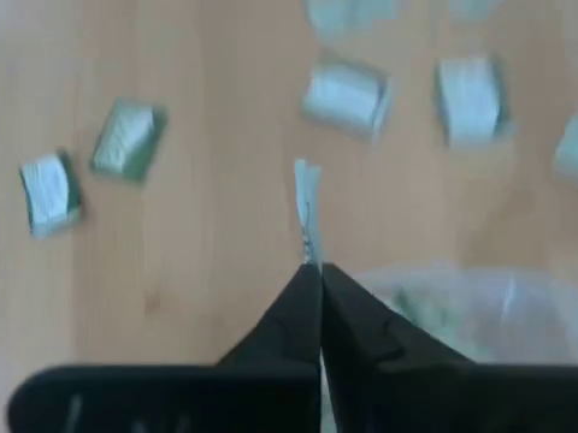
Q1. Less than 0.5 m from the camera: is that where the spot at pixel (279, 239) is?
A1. yes

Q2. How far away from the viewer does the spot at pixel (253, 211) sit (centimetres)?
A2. 24.7 cm

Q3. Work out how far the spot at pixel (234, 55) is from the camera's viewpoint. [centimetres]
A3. 27.1 cm

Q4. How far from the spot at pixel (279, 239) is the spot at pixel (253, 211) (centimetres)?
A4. 2.5 cm

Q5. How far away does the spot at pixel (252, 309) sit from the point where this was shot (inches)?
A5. 9.2 in

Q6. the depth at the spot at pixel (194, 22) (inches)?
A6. 11.0 in

